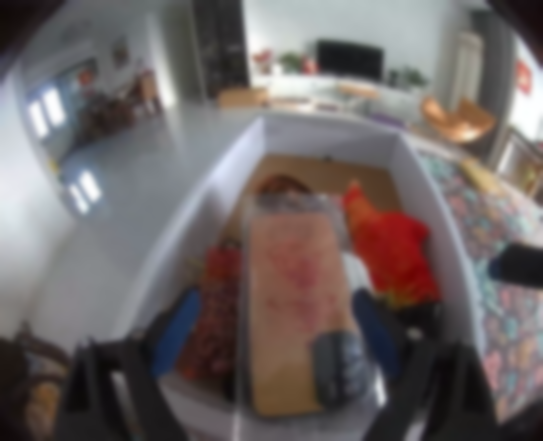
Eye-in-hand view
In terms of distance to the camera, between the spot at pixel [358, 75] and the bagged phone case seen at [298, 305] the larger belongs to the spot at pixel [358, 75].
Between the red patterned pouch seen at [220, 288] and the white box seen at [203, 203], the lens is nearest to the red patterned pouch.
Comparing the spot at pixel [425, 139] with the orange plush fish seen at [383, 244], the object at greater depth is the spot at pixel [425, 139].
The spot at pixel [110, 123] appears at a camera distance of 254 centimeters.
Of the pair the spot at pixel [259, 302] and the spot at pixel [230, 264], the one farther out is the spot at pixel [230, 264].
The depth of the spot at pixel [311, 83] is 217 centimeters.
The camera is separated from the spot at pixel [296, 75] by 214 centimeters.
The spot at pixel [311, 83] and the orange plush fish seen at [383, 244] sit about 277 centimeters from each other.
